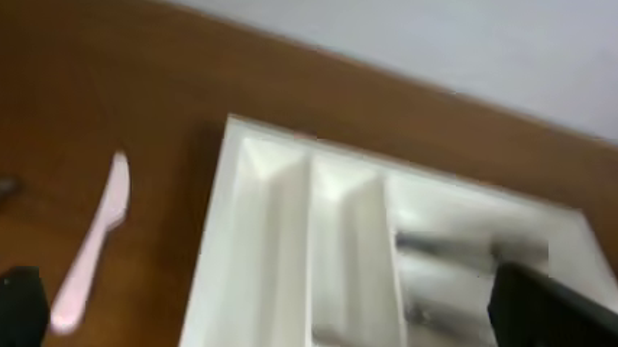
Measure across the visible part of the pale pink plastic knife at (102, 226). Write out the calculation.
True span ≈ 16.4 cm
Edges: (59, 333), (128, 165)
Apparent span = √((128 - 59)² + (333 - 165)²) = 182 px
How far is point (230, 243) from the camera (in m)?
0.444
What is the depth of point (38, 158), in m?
0.447
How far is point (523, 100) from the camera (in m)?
0.764
